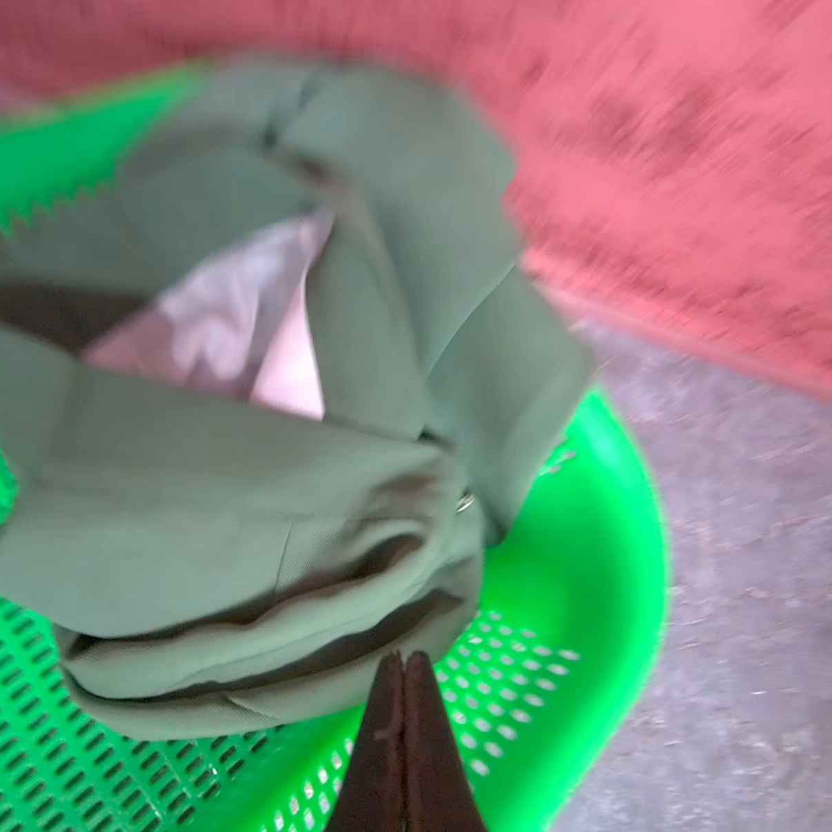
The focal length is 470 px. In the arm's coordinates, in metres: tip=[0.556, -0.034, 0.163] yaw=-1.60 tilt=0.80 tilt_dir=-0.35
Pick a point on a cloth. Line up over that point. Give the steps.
Cloth: pixel (236, 547)
Spot straight below the gripper: (331, 622)
Gap right in the picture ≈ -0.037 m
Gap up in the picture ≈ 0.025 m
Picture right, in the arm's axes = (cos(yaw), sin(yaw)) = (cos(-1.60), sin(-1.60)) = (-0.029, -1.000)
Picture up, in the arm's axes = (-sin(yaw), cos(yaw)) = (1.000, -0.029)
Move = gap right × picture right + gap up × picture up = -0.037 × (-0.029, -1.000) + 0.025 × (1.000, -0.029) = (0.026, 0.036) m
Target = tip + move = (0.556, -0.034) + (0.026, 0.036) = (0.582, 0.002) m
Length of the move = √(0.026² + 0.036²) = 0.044 m
Lined up to begin with (within 0.02 m)? 0.044 ≥ 0.02, so no
